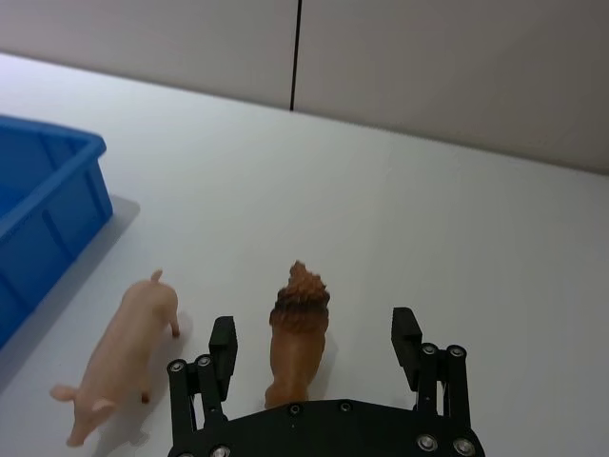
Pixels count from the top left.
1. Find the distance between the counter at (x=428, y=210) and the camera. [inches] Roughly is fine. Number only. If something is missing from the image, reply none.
14
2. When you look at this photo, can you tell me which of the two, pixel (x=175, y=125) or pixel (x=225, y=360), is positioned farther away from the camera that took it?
pixel (x=175, y=125)
